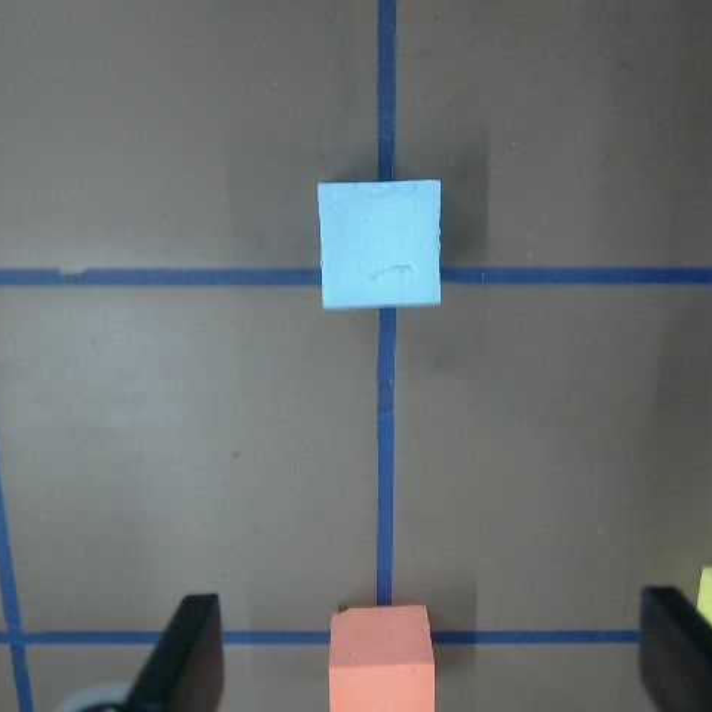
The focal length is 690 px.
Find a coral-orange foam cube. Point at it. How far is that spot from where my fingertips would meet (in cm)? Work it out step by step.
Where the fingertips would meet: at (426, 604), depth ≈ 16.0 cm
Coral-orange foam cube: at (380, 645), depth ≈ 40.5 cm
Ahead = object depth − fingertip depth = 40.5 − 16.0 = 24.5 cm
Right of the fingertips ≈ -0.9 cm
Down from the fingertips ≈ 11.3 cm
Straight-line distance = √(ahead² + right² + down²) = √(24.5² + (-0.9)² + 11.3²) = 27.0 cm
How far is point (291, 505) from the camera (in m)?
0.433
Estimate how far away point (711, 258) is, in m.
0.397
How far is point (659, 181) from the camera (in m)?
0.387
